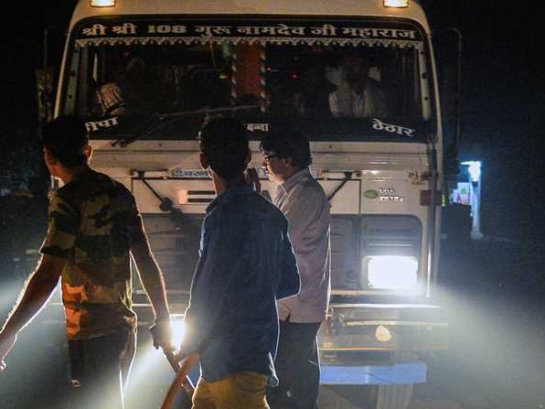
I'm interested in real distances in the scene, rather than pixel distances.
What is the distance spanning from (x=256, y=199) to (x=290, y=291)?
46 centimetres

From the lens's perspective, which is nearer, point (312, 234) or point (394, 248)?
point (312, 234)

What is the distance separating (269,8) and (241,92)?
0.66m

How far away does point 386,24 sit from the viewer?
7.25m

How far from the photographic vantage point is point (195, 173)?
677cm

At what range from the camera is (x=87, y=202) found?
165 inches

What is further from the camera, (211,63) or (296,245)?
(211,63)

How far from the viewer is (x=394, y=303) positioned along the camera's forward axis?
666 cm

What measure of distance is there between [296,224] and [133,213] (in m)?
1.03

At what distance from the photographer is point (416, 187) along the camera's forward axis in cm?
692

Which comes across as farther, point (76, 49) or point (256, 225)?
point (76, 49)

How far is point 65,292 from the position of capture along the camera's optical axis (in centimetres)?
422

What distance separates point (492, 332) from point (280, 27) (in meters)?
7.64

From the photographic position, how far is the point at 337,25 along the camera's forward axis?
7186 mm

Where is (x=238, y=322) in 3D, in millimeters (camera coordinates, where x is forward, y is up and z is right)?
(3698, -460, -134)

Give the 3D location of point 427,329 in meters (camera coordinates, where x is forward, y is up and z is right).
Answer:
(6.62, -0.87, 1.07)

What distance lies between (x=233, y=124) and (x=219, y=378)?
3.46 feet

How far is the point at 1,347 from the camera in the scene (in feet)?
13.2

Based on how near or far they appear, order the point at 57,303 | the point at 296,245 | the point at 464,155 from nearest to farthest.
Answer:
the point at 296,245
the point at 57,303
the point at 464,155

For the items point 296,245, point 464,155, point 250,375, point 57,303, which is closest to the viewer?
point 250,375

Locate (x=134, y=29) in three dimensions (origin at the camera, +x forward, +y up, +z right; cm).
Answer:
(711, 128, -102)

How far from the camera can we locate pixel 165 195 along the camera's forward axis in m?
6.76

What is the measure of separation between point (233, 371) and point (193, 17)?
4.07 m
